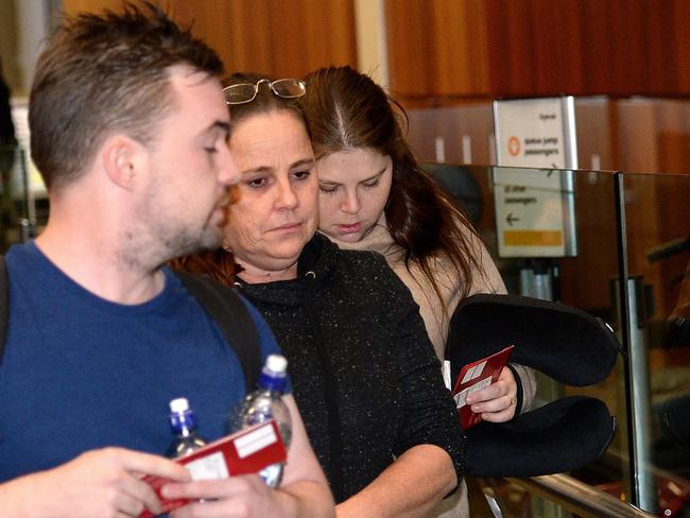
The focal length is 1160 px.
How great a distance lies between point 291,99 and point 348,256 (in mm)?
316

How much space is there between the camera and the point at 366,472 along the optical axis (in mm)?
2023

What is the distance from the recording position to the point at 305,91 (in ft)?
7.72

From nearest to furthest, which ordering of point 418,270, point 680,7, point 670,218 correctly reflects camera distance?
point 418,270, point 670,218, point 680,7

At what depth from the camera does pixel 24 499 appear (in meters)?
1.40

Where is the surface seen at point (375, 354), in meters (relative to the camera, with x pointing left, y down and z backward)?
(-0.05, 0.17, -2.06)

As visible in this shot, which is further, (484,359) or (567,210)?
(567,210)

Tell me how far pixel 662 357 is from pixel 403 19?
344 cm

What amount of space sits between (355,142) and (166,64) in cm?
87

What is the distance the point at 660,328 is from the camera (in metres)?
3.19

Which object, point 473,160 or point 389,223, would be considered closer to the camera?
point 389,223

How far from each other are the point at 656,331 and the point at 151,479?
2061mm

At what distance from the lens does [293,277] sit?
215cm

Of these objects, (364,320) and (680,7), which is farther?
(680,7)

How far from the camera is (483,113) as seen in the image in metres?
6.42

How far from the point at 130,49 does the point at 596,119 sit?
481 centimetres

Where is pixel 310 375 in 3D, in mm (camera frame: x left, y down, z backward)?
(60, 203, -2020)

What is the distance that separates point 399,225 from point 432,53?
3.92 meters

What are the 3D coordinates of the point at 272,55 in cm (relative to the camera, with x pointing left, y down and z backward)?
(34, -95, -541)

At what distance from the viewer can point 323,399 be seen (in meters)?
2.01

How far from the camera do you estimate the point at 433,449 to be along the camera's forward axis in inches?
82.1

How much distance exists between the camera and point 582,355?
2451mm

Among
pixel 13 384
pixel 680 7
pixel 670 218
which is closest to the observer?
pixel 13 384
